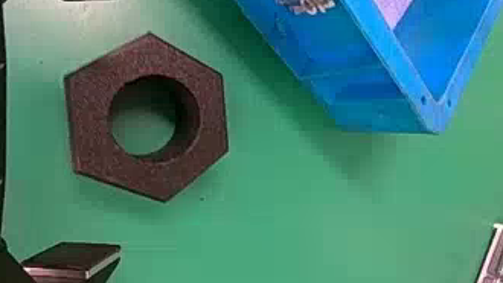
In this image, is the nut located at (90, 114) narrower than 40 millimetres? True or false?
False.
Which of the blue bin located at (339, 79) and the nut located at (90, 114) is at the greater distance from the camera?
blue bin
